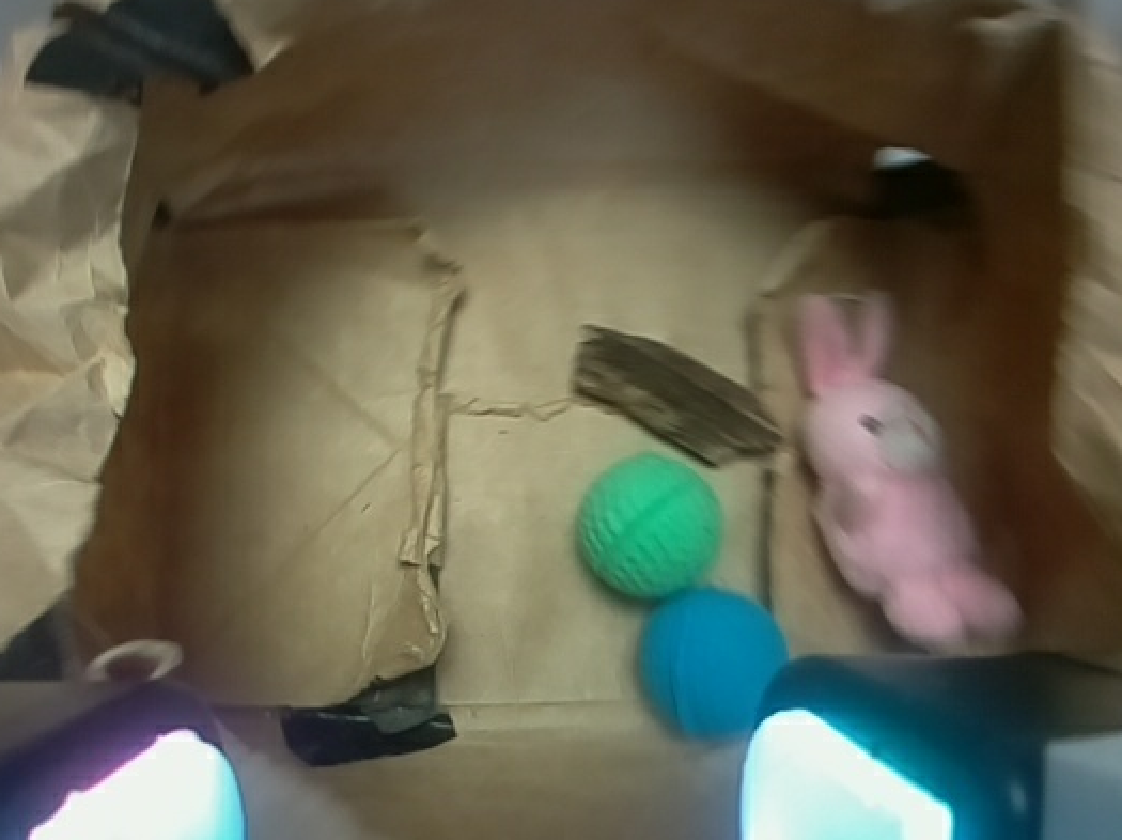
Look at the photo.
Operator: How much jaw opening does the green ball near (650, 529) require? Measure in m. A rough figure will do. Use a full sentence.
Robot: The physical width of the green ball near (650, 529) comes out to 0.04 meters.
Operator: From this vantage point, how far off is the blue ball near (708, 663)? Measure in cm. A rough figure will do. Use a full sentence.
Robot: The distance from the camera to the blue ball near (708, 663) is 18 centimeters.
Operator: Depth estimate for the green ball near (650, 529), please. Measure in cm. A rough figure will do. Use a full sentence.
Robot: Looking through the camera, the green ball near (650, 529) is about 19 centimeters away.
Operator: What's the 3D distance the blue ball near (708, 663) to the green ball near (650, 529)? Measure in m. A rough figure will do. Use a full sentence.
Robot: A string stretched from the blue ball near (708, 663) to the green ball near (650, 529) would measure 0.04 meters.
